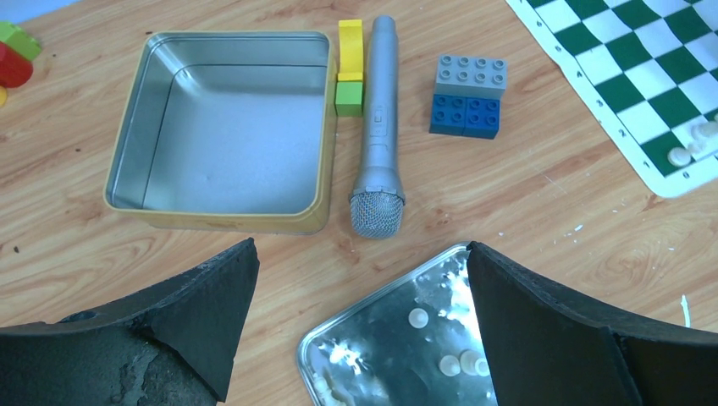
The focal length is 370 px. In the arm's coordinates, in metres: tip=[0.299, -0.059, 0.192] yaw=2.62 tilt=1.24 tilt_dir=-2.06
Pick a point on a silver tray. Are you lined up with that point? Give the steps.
Silver tray: pixel (367, 357)
Where the gripper would land if lowered vertically: (380, 296)
Gap right in the image ≈ -0.011 m
Gap up in the image ≈ -0.049 m
Image right, in the arm's axes = (cos(yaw), sin(yaw)) = (cos(2.62), sin(2.62)) = (-0.867, 0.498)
Image up, in the arm's axes = (-sin(yaw), cos(yaw)) = (-0.498, -0.867)
Move = gap right · image right + gap up · image up = -0.011 · (-0.867, 0.498) + (-0.049) · (-0.498, -0.867) = (0.034, 0.037) m
New position = tip + move = (0.299, -0.059) + (0.034, 0.037) = (0.333, -0.022) m
Distance to move = √(0.034² + 0.037²) = 0.050 m
Lined up (within 0.02 m)? 0.050 ≥ 0.02, so no
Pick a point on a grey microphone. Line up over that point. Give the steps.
Grey microphone: pixel (378, 194)
Where the gripper would land if lowered vertically: (380, 296)
Gap right in the image ≈ 0.000 m
Gap up in the image ≈ 0.074 m
Image right, in the arm's axes = (cos(yaw), sin(yaw)) = (cos(2.62), sin(2.62)) = (-0.867, 0.498)
Image up, in the arm's axes = (-sin(yaw), cos(yaw)) = (-0.498, -0.867)
Move = gap right · image right + gap up · image up = 0.000 · (-0.867, 0.498) + 0.074 · (-0.498, -0.867) = (-0.037, -0.064) m
New position = tip + move = (0.299, -0.059) + (-0.037, -0.064) = (0.262, -0.123) m
Distance to move = √((-0.037)² + (-0.064)²) = 0.074 m
Lined up to begin with (within 0.02 m)? 0.074 ≥ 0.02, so no
